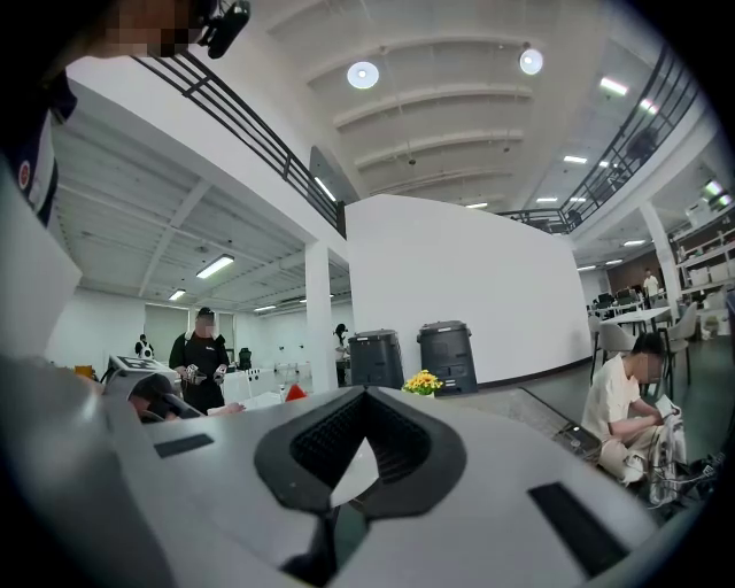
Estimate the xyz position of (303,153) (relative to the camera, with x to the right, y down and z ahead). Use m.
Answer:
(-1.128, -2.611, 2.442)

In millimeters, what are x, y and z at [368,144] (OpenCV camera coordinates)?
(26, -4366, 3895)

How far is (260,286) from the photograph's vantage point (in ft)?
13.323

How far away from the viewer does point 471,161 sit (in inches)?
170.48

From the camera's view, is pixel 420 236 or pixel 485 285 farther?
pixel 420 236

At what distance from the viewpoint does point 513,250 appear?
7.057ft

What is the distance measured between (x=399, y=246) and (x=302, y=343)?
4.465 m

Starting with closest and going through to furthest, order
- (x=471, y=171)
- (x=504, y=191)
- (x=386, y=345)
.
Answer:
(x=386, y=345)
(x=471, y=171)
(x=504, y=191)

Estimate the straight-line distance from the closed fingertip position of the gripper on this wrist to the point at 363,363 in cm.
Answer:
189.7

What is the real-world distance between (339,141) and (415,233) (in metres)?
3.344

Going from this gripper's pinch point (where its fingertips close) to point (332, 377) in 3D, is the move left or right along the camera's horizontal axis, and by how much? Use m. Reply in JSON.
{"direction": "left", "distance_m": 0.404}

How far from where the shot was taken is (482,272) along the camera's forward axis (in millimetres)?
2279

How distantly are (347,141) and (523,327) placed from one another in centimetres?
574.9

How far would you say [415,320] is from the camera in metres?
2.513

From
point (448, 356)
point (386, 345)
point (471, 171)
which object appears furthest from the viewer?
point (471, 171)

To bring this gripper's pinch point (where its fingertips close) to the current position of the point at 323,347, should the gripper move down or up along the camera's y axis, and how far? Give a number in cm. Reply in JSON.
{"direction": "down", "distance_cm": 49.5}

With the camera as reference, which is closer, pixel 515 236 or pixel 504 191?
pixel 515 236

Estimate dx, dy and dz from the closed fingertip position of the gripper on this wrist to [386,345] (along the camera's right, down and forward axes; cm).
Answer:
(21.9, 44.8, 175.9)

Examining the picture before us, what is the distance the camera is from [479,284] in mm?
2279

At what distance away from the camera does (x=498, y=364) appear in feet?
6.683

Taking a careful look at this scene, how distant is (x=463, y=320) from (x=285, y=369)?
555.2 cm

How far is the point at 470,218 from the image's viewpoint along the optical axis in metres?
2.429

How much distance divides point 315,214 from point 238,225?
1.023 m

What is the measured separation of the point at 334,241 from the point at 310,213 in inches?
23.98

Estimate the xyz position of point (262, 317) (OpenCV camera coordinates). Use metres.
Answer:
(-4.126, 0.704, 6.213)

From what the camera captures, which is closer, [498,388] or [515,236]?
[498,388]

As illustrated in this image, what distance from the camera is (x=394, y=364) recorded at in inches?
74.12
